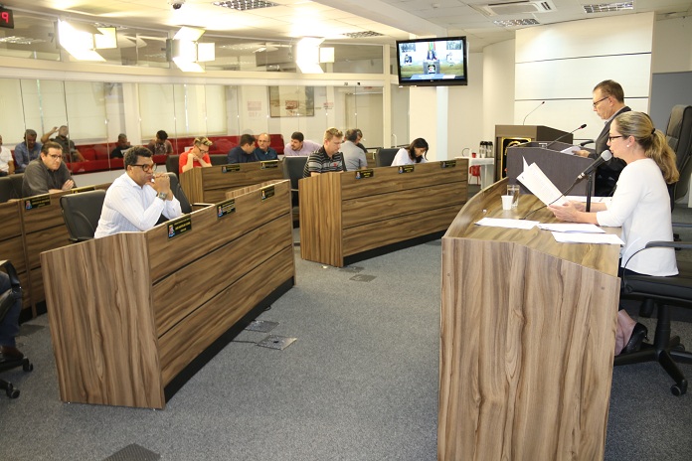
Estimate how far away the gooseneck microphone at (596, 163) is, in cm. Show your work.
Edge pixels: (579, 180), (609, 150)
True size across the view ≈ 22.0 cm
Size in the image = sqrt((609 - 579)^2 + (180 - 150)^2) = 42 px
Focal length ≈ 590 px
Distance from the camera = focal length * true size / size in the image = 590 * 22.0 / 42 = 309.0 cm
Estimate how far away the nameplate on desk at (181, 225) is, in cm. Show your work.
Edge pixels: (167, 231), (191, 221)
True size across the view ≈ 15.2 cm
Size in the image = sqrt((191 - 167)^2 + (231 - 221)^2) = 26 px
Distance from the camera = focal length * true size / size in the image = 590 * 15.2 / 26 = 344.9 cm
